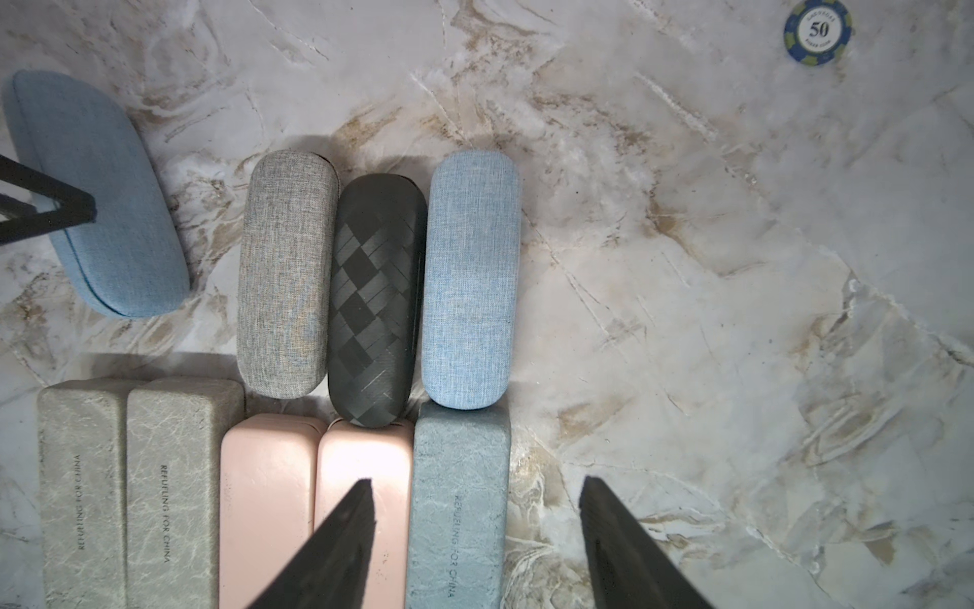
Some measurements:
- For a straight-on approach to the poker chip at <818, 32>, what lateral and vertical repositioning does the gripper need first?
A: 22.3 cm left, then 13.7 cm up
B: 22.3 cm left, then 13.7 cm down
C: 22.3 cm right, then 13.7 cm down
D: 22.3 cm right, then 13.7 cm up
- D
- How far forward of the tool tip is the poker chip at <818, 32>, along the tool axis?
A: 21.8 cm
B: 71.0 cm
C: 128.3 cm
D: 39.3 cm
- A
